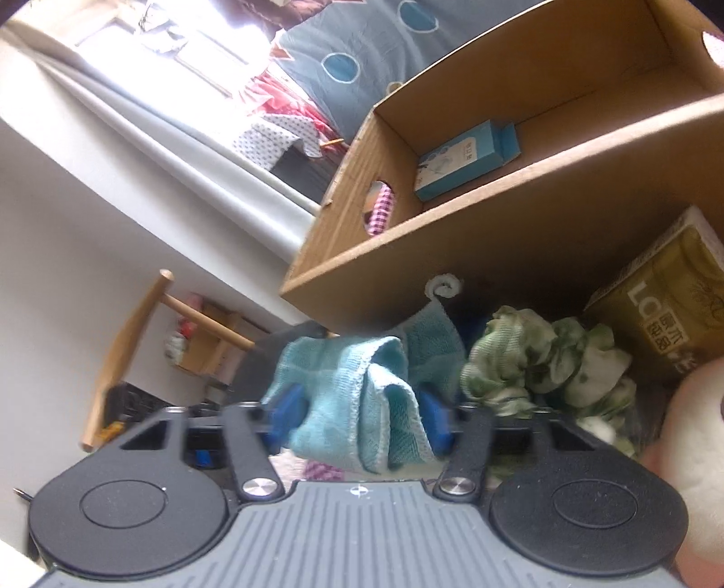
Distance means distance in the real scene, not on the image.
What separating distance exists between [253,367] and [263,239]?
579mm

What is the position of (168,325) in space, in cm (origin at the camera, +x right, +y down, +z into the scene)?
(-82.0, 7.0, 129.4)

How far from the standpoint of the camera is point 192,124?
1004 millimetres

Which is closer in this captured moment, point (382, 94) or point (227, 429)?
point (227, 429)

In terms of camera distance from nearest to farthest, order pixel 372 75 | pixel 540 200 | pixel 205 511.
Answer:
1. pixel 205 511
2. pixel 540 200
3. pixel 372 75

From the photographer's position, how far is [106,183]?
0.848 metres

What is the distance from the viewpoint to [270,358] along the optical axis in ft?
2.043

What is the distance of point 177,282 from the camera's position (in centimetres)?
124.9

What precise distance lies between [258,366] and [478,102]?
58.3 cm

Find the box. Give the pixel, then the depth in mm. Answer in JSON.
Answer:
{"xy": [497, 217], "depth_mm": 130}

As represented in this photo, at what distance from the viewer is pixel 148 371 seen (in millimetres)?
1253

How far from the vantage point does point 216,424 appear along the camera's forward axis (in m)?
0.081

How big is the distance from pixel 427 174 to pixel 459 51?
153 mm

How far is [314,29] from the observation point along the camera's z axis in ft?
4.312

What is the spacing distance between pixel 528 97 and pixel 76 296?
5.547 ft

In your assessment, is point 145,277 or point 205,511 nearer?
point 205,511

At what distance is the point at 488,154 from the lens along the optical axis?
0.983ft

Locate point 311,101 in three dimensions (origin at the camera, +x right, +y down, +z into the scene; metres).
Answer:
(-0.287, -1.252, 1.757)
